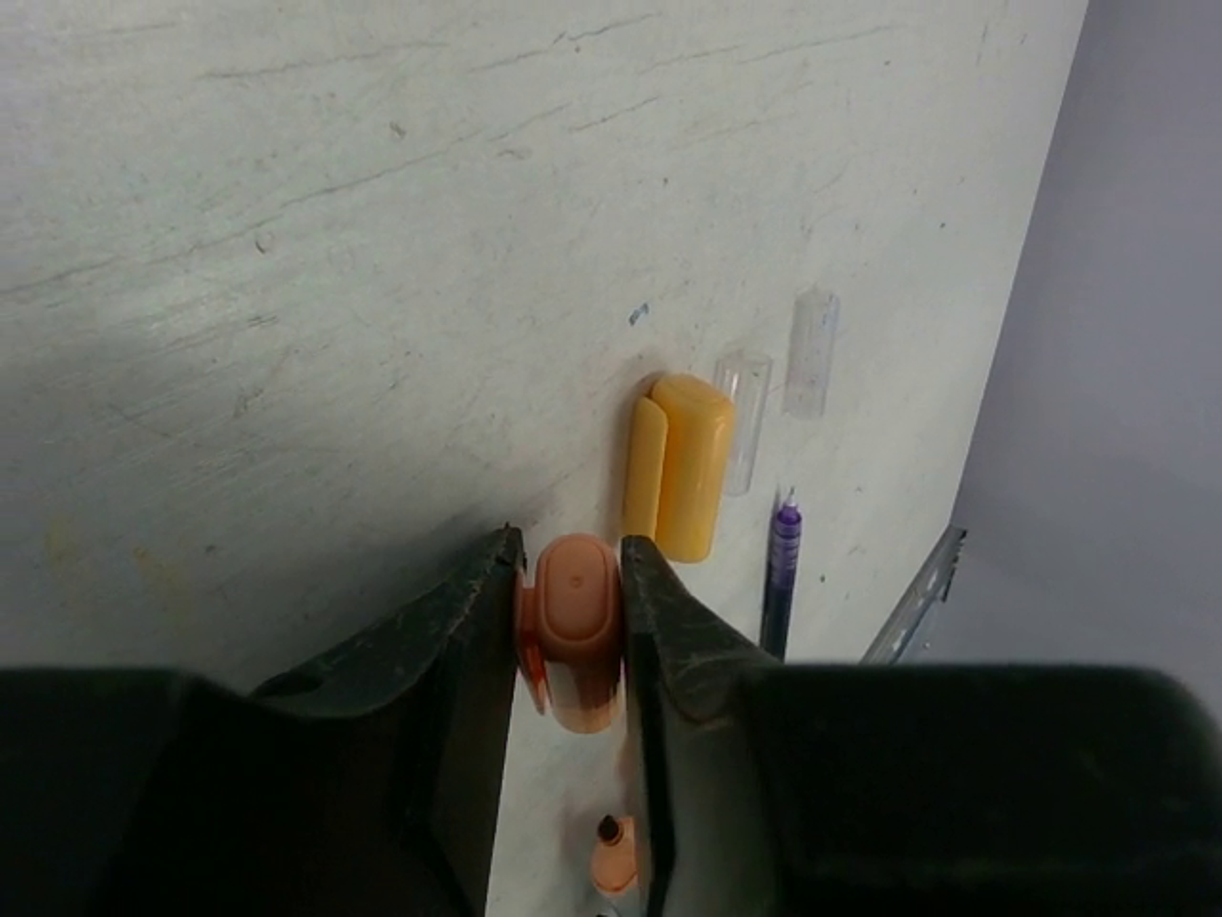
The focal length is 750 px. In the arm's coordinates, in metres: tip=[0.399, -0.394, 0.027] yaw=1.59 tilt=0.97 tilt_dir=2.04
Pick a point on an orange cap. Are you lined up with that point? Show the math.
Orange cap: at (569, 619)
Spot straight below the gripper: (524, 529)
Gap right in the image ≈ -0.018 m, ignoring height (the point only appears right of the landing spot because of the viewpoint)
Gap up in the image ≈ 0.002 m
Image right, in the arm's axes = (cos(yaw), sin(yaw)) = (cos(1.59), sin(1.59)) = (-0.019, 1.000)
Image up, in the arm's axes = (-sin(yaw), cos(yaw)) = (-1.000, -0.019)
Move = gap right · image right + gap up · image up = -0.018 · (-0.019, 1.000) + 0.002 · (-1.000, -0.019) = (-0.002, -0.018) m
Target = tip + move = (0.399, -0.394) + (-0.002, -0.018) = (0.397, -0.412) m
Distance to move = √((-0.002)² + (-0.018)²) = 0.018 m
Lined up (within 0.02 m)? 0.018 < 0.02, so yes
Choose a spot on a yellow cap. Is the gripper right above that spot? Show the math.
Yellow cap: at (684, 419)
Spot straight below the gripper: (524, 529)
Gap right in the image ≈ 0.036 m
Gap up in the image ≈ 0.016 m
Image right, in the arm's axes = (cos(yaw), sin(yaw)) = (cos(1.59), sin(1.59)) = (-0.019, 1.000)
Image up, in the arm's axes = (-sin(yaw), cos(yaw)) = (-1.000, -0.019)
Move = gap right · image right + gap up · image up = 0.036 · (-0.019, 1.000) + 0.016 · (-1.000, -0.019) = (-0.017, 0.036) m
Target = tip + move = (0.399, -0.394) + (-0.017, 0.036) = (0.382, -0.358) m
Distance to move = √((-0.017)² + 0.036²) = 0.040 m
Lined up (within 0.02 m)? 0.040 ≥ 0.02, so no
